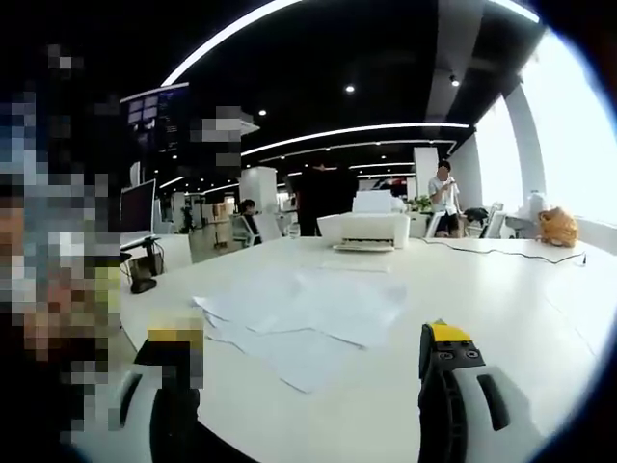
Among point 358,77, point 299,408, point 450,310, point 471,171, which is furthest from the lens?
point 471,171

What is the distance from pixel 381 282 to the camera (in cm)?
49.7

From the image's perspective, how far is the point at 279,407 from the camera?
0.519ft

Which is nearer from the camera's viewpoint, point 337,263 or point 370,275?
point 370,275

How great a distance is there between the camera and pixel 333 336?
294mm

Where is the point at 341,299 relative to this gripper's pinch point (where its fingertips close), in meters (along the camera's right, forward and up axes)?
(0.059, 0.295, -0.087)

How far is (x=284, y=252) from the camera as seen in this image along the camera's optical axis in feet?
3.064

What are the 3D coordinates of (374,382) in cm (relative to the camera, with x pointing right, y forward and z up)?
(7.7, 18.4, -17.6)

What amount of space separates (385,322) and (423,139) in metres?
5.715

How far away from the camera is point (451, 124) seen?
9.764ft

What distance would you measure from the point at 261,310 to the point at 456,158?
6.348 metres

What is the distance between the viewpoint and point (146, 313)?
33.5cm

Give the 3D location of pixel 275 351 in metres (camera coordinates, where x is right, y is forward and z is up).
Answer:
(-0.050, 0.261, -0.173)

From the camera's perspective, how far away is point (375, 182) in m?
5.644

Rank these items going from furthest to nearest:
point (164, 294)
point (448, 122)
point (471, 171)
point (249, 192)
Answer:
1. point (249, 192)
2. point (471, 171)
3. point (448, 122)
4. point (164, 294)

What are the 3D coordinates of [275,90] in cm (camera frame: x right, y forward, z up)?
(-53.9, 260.6, 228.3)

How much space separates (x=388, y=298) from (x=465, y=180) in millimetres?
5564

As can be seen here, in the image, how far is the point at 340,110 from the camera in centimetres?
339.0

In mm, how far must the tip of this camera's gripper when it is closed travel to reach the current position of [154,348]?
106

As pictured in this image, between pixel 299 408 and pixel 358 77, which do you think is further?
pixel 358 77

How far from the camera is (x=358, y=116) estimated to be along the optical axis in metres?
3.601

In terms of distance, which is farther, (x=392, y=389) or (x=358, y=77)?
(x=358, y=77)

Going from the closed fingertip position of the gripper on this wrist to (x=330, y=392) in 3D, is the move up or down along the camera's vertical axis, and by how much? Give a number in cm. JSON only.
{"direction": "down", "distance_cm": 12.5}

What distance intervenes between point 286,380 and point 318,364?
0.164 feet

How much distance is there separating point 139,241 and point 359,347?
0.840 metres

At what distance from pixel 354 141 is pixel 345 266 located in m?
5.289

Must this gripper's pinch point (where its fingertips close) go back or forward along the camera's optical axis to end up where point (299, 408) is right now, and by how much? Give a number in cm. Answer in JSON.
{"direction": "forward", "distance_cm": 2.9}
